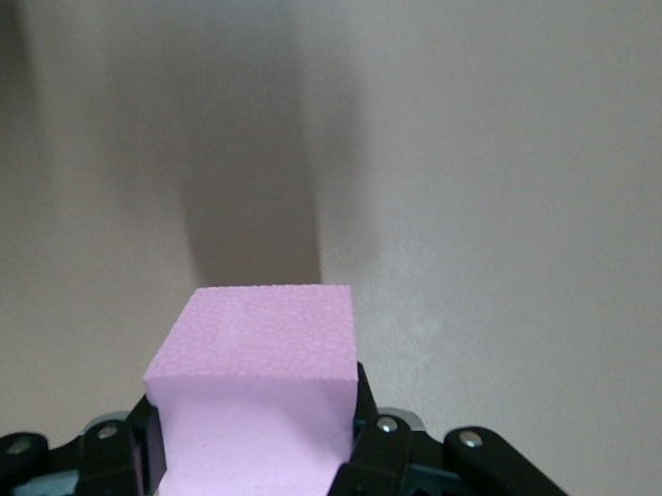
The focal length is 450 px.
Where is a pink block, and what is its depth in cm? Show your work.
Location: (250, 380)
Edges: (146, 390), (355, 390)
Span in the image = 355 - 146 = 209 px
Actual span ≈ 5.7 cm
Depth = focal length · actual span / span in the image = 450 · 5.7 / 209 = 12.3 cm
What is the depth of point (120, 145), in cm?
25.1
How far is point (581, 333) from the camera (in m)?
0.24
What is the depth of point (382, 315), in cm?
25.1
